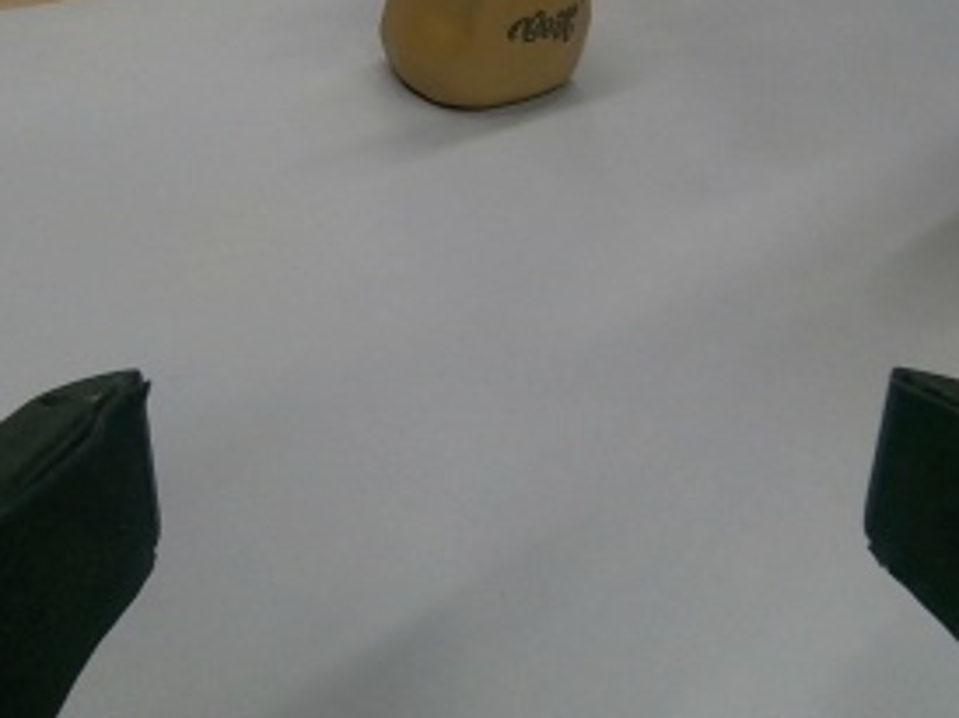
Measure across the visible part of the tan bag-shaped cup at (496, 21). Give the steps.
Physical size ≈ 8.2 cm
Opposite edges: (383, 21), (589, 21)
Apparent size = 589 - 383 = 206 px
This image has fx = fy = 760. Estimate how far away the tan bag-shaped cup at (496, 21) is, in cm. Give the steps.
Distance = focal length * physical size / apparent size = 760 * 8.2 / 206 = 30.3 cm
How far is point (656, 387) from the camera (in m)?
0.20
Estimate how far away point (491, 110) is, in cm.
30.6
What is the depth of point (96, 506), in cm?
7.6
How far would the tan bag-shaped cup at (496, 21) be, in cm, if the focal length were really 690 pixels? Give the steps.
Distance = focal length * physical size / apparent size = 690 * 8.2 / 206 = 27.5 cm
